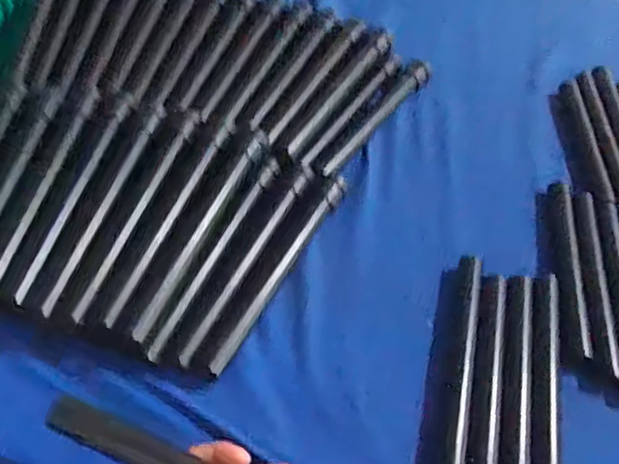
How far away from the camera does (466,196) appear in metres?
0.63

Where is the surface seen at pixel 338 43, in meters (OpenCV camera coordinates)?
(0.035, -0.229, 0.700)

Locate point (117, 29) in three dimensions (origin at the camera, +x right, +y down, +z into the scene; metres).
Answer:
(-0.226, -0.238, 0.683)

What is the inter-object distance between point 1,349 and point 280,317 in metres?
0.23

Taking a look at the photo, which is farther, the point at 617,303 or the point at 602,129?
the point at 602,129

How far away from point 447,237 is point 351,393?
0.20m

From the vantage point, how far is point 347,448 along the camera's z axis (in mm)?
456

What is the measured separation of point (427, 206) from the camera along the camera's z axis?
61.8 centimetres

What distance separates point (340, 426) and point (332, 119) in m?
0.34

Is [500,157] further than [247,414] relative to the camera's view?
Yes

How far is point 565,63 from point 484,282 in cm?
40.2

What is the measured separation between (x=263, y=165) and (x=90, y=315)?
22.7 centimetres

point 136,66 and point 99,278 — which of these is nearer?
point 99,278

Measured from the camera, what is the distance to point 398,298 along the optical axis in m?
0.55

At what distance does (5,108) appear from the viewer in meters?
0.57

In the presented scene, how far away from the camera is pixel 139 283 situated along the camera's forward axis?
48.5cm

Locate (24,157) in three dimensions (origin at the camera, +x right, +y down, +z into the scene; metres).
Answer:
(-0.267, -0.070, 0.543)

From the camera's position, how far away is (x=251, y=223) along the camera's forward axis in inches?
22.07

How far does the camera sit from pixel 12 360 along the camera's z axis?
451mm

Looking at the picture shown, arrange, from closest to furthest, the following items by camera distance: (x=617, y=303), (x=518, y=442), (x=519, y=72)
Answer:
(x=518, y=442), (x=617, y=303), (x=519, y=72)

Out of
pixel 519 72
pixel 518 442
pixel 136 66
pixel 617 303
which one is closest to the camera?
pixel 518 442

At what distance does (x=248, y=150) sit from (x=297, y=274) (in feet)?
0.44

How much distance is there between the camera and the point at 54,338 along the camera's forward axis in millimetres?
457
